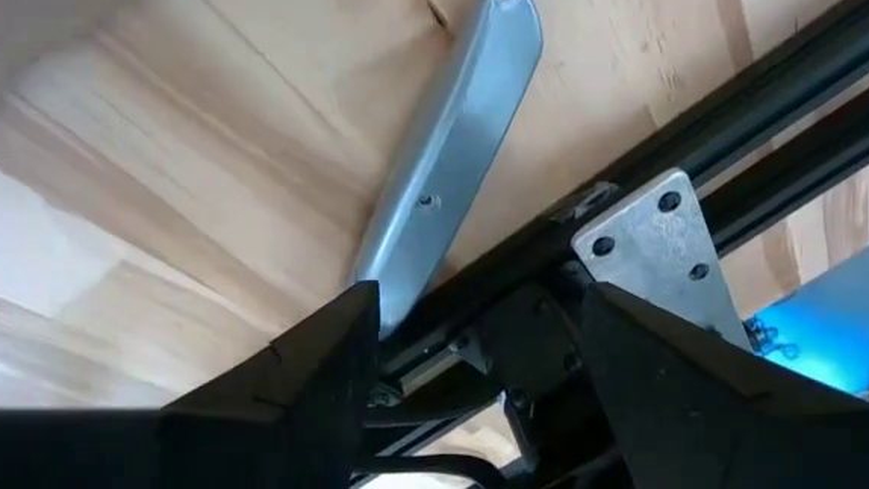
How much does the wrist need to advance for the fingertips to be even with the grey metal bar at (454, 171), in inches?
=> Along where the gripper points, the separation between its tips and the grey metal bar at (454, 171) is 2.9 inches.
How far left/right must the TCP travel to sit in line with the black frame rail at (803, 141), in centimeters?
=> The off-center distance of the black frame rail at (803, 141) from the gripper centerline is 15.0 centimeters to the right.
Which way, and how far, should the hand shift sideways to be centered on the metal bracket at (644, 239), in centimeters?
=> Lining my fingers up with the metal bracket at (644, 239) takes a sideways move of 7.5 centimeters to the right.
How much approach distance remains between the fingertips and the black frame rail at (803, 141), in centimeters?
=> The remaining forward travel before the fingers are even with the black frame rail at (803, 141) is 11.6 centimeters.
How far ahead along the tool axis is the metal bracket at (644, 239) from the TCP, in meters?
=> The axial distance from the jaws to the metal bracket at (644, 239) is 0.089 meters.
